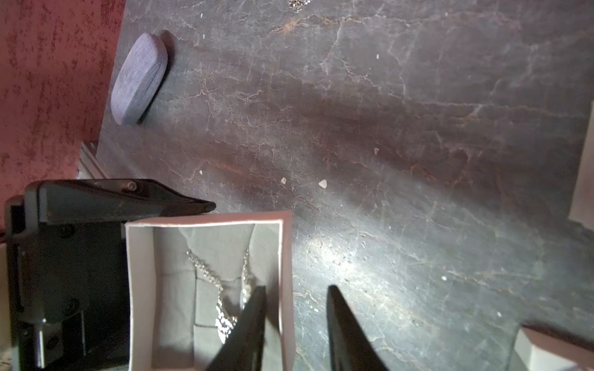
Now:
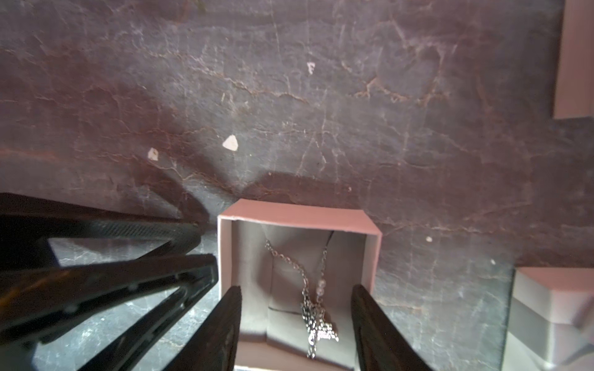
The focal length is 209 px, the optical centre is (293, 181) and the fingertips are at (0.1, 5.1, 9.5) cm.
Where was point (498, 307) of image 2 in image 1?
[501, 353]
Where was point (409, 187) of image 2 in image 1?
[433, 237]
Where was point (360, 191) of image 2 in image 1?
[397, 230]
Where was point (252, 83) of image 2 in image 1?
[341, 154]
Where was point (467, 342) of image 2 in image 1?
[468, 368]
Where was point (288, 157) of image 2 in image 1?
[354, 199]
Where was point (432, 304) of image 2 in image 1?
[440, 326]
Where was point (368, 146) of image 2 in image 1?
[406, 204]
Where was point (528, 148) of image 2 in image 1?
[542, 235]
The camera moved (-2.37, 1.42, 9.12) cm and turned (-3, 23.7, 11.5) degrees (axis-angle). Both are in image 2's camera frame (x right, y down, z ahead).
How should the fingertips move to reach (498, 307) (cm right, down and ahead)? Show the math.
In image 1: (501, 353)
Lens distortion: small
Without the rotation = (501, 353) rotated by (3, -23.7, -11.5) degrees = (390, 271)
Disparity in x = 390 - 498 = -108 px
Pixels from centre = 390 - 293 = 97 px
Depth = (focal length * move right - pixels from centre * move ahead) / disparity = (209 * (-2.37) - 97 * 9.12) / (-108) = (-495.33 - 884.64) / (-108) = -1379.97 / (-108) = 12.8 cm
Right of the camera ≈ 12.7 cm
Down from the camera ≈ 7.3 cm
From the fingertips = (right, down, depth) - fingertips = (12.7, 7.3, 12.8) - (0.1, 5.1, 9.5) = (12.6, 2.2, 3.3) cm
Is that point where the fingertips would close? no
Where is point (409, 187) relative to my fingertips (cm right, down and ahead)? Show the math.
In image 1: (433, 237)
Lens distortion: small
Without the rotation = (433, 237) rotated by (3, -23.7, -11.5) degrees = (336, 201)
Disparity in x = 336 - 409 = -73 px
Pixels from centre = 336 - 293 = 43 px
Depth = (focal length * move right - pixels from centre * move ahead) / disparity = (209 * (-2.37) - 43 * 9.12) / (-73) = (-495.33 - 392.16) / (-73) = -887.49 / (-73) = 12.2 cm
Right of the camera = (x - centre x) * depth / focal length = (409 - 293) * 12.2 / 209 = 6.8 cm
Down from the camera = (y - centre y) * depth / focal length = (187 - 181) * 12.2 / 209 = 0.4 cm
From the fingertips = (right, down, depth) - fingertips = (6.8, 0.4, 12.2) - (0.1, 5.1, 9.5) = (6.7, -4.7, 2.7) cm
Is that point where the fingertips would close? no
